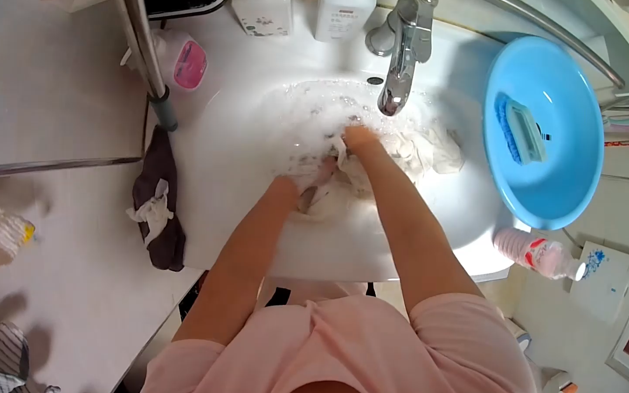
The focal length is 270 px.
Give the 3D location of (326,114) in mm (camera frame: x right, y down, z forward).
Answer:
(22, -151, 479)

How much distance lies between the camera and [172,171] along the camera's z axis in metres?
0.406

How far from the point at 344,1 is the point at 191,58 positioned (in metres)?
0.224

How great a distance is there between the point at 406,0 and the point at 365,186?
1.139 ft

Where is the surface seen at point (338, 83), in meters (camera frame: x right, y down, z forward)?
(0.043, -0.208, 0.463)

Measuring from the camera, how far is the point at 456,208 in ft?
1.774

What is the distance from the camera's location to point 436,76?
0.438m

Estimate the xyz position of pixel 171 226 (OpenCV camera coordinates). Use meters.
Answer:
(-0.246, 0.055, 0.413)

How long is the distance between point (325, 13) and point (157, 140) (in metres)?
0.333

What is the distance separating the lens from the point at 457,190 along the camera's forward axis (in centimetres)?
53.5

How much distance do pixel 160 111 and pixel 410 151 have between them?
1.520 feet

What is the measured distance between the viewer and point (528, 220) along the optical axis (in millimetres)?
345

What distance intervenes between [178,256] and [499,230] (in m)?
0.637

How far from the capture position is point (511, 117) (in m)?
0.397

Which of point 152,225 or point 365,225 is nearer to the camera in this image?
point 152,225

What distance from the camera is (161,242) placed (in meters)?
0.412

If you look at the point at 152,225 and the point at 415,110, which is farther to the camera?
the point at 415,110

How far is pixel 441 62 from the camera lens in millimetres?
417

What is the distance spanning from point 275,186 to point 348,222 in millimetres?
157

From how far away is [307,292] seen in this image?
584 mm
